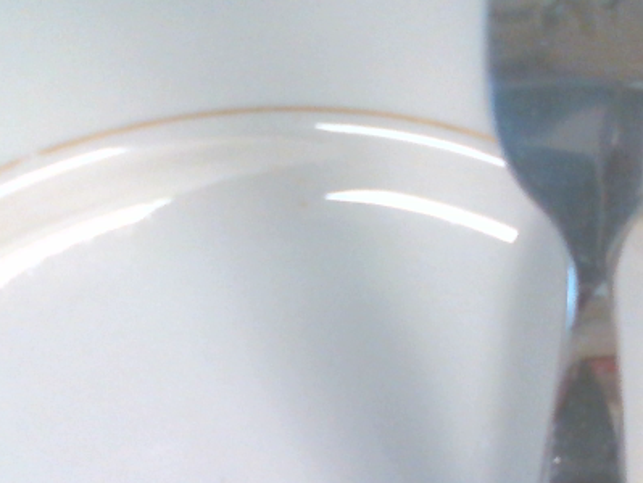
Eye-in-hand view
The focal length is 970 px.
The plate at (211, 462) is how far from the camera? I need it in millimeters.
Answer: 134 mm.
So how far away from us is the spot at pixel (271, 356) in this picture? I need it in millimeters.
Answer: 133 mm.
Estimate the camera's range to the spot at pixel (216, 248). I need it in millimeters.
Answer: 129 mm.
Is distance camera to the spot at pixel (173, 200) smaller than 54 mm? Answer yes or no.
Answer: No.
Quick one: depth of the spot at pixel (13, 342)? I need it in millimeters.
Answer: 126 mm.
